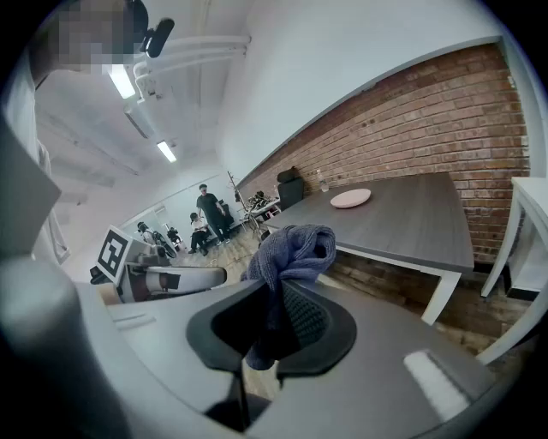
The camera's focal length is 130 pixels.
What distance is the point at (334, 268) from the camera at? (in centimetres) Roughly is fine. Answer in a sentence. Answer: The range from the camera to the point at (334, 268) is 124 cm.
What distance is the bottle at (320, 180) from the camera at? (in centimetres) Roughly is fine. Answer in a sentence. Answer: The range from the camera to the bottle at (320, 180) is 125 cm.
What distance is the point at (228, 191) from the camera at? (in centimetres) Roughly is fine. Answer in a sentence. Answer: The range from the camera to the point at (228, 191) is 431 cm.
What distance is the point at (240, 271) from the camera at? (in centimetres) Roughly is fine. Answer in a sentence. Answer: The range from the camera to the point at (240, 271) is 191 cm.
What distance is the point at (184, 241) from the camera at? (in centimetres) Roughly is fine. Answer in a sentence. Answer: The range from the camera to the point at (184, 241) is 377 cm.
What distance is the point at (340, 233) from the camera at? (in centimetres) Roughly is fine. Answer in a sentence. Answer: The range from the camera to the point at (340, 233) is 50 cm.
